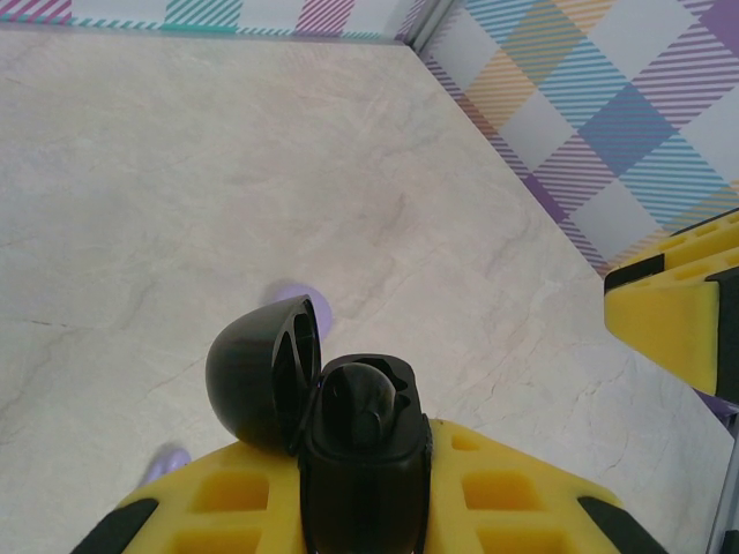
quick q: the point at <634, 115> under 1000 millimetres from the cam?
yes

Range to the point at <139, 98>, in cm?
39.2 centimetres

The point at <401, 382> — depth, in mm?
87 millimetres

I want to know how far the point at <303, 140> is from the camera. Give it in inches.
18.4 inches

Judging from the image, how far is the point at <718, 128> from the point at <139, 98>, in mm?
642 millimetres

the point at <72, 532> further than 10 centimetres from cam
yes

